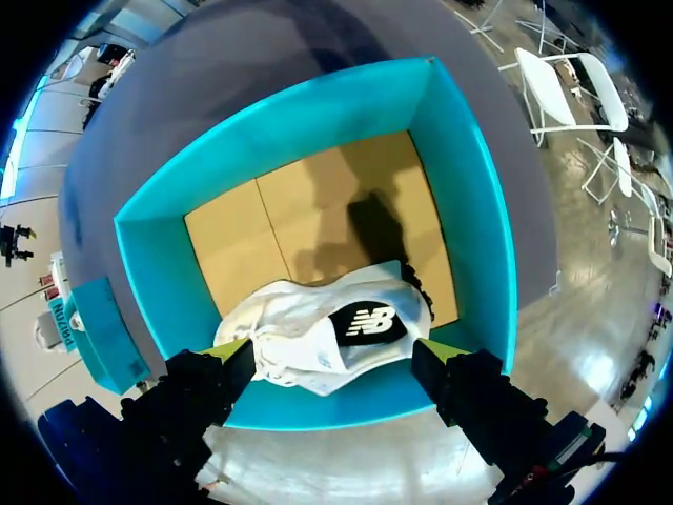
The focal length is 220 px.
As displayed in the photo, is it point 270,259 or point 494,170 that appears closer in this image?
point 494,170

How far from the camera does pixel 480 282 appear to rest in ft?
0.627

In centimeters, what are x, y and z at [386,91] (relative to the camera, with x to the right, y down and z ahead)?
(4.5, -14.3, 14.8)

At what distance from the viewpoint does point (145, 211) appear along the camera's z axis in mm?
198

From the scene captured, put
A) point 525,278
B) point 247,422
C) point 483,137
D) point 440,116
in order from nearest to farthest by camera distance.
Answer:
point 483,137 < point 440,116 < point 247,422 < point 525,278

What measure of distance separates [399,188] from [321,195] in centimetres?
9.8

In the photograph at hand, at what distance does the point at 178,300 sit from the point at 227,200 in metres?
0.158

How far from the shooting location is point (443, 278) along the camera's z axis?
0.273m

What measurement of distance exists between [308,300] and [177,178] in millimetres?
191

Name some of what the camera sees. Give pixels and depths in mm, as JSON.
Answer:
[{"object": "box wall", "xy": [473, 210], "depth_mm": 166}, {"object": "flat tan cardboard liner", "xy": [306, 210], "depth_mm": 279}]

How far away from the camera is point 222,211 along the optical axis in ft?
0.953

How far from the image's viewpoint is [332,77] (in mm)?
121

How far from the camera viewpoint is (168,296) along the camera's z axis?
229mm

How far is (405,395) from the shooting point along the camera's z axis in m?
0.185

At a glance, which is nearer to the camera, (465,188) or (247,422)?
(465,188)

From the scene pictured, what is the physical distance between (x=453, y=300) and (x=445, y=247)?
77 millimetres

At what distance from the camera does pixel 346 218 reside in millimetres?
275

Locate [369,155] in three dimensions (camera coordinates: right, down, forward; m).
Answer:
(0.044, -0.129, 0.257)
